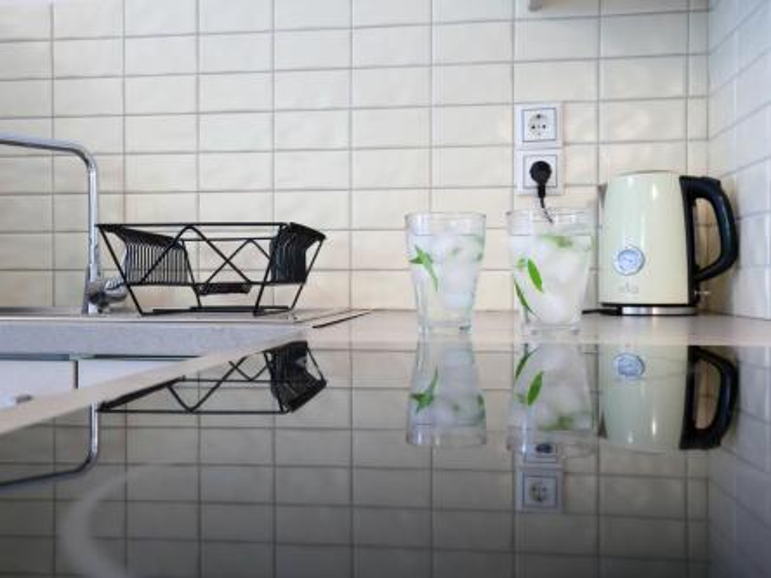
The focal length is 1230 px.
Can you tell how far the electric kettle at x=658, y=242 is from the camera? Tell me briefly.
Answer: It's 1.83 m away.
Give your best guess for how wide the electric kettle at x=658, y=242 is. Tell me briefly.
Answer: It's about 0.22 m across.
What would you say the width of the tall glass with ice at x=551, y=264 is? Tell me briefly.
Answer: Maybe 0.09 m.
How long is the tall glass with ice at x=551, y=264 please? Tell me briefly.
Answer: Roughly 0.14 m.
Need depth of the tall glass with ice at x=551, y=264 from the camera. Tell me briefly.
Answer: That's 1.41 m.
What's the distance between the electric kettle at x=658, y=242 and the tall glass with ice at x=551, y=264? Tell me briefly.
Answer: Around 0.49 m, point to point.
